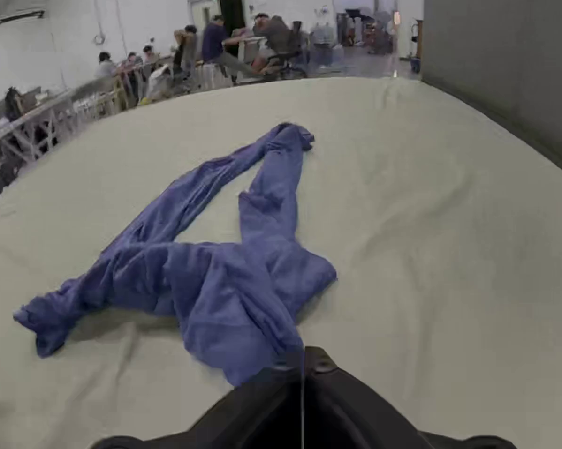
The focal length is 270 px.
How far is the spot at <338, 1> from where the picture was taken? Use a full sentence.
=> Along the camera's viewing axis, the spot at <338, 1> is 4.914 metres out.
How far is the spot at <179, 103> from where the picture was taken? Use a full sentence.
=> Along the camera's viewing axis, the spot at <179, 103> is 1.088 metres out.
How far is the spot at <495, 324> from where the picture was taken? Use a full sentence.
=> Along the camera's viewing axis, the spot at <495, 324> is 0.187 metres out.
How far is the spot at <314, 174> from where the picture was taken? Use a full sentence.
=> Along the camera's viewing axis, the spot at <314, 174> is 0.430 metres out.
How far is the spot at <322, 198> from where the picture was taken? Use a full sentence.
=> Along the camera's viewing axis, the spot at <322, 198> is 0.373 metres out.
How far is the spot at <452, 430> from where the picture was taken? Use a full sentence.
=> Along the camera's viewing axis, the spot at <452, 430> is 0.131 metres out.
